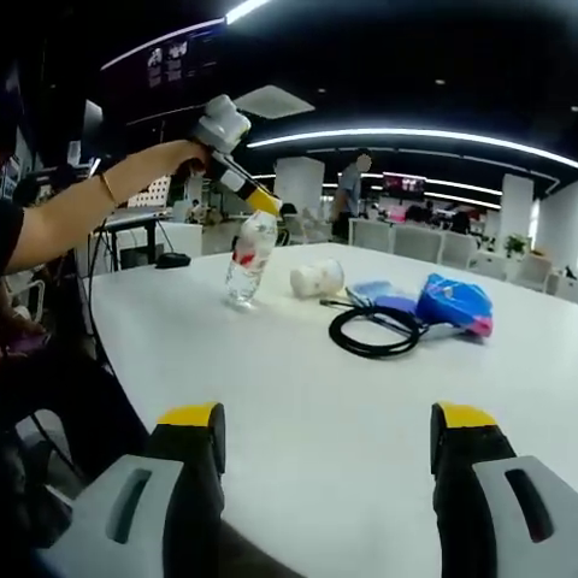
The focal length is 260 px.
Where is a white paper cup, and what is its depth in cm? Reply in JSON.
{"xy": [322, 277], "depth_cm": 46.5}
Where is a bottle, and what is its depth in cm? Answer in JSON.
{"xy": [258, 234], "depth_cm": 37.6}
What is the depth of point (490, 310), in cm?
34.1
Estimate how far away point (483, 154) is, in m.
4.008
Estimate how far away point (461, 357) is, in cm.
30.5
